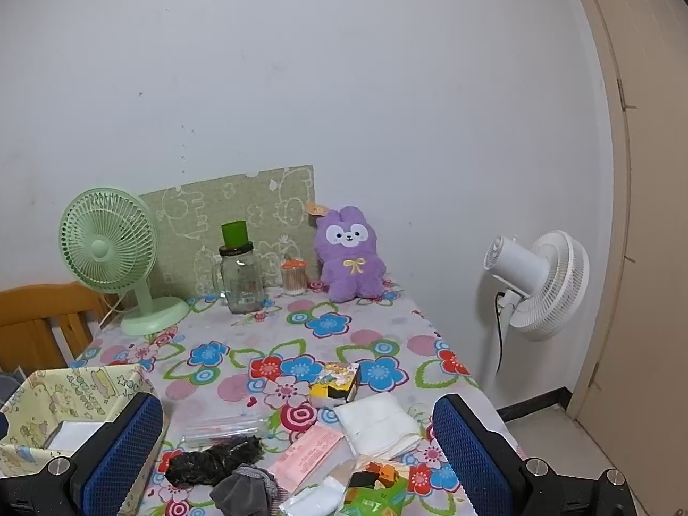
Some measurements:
With +z pointing forward from the camera, does the purple plush @ (345, 242) have the greater z coordinate compared with the pink packet @ (315, 443)?
(A) yes
(B) no
-> A
If a depth map placed the pink packet @ (315, 443) at the distance where the purple plush @ (345, 242) really is, would the mapped distance for the pink packet @ (315, 443) be too high or too low?
(A) too high
(B) too low
-> A
